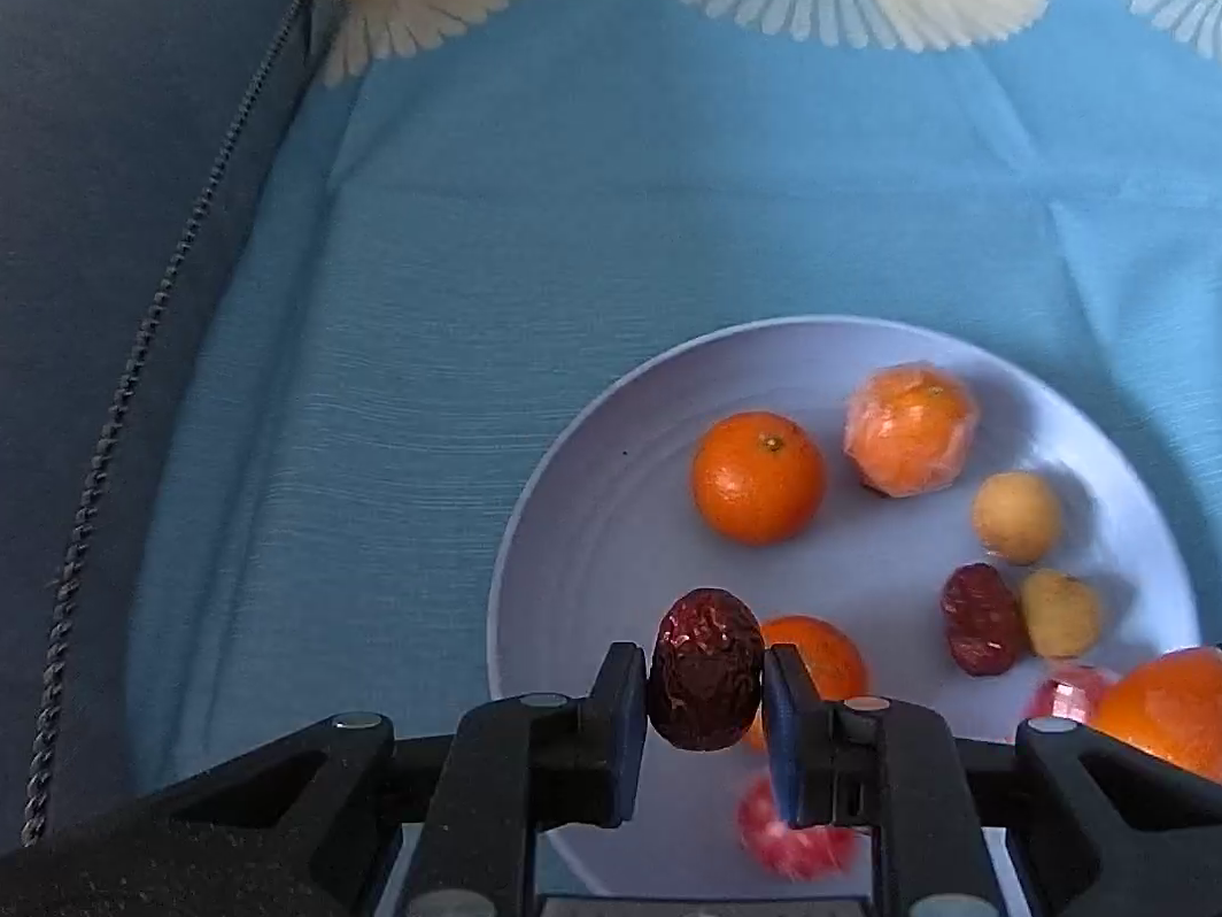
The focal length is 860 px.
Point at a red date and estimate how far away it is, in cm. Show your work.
Pixel: (708, 684)
Endpoints: (698, 752), (716, 588)
Span in pixels = sqrt((716 - 698)^2 + (752 - 588)^2) = 165 px
True span: about 2.8 cm
Depth = focal length * true span / span in pixels = 860 * 2.8 / 165 = 14.6 cm
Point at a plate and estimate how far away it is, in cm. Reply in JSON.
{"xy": [550, 517], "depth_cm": 22.1}
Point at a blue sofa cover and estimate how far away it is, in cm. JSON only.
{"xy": [734, 207], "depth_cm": 31.1}
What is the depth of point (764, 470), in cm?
22.5
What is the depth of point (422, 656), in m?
0.21
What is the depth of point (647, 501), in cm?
23.4
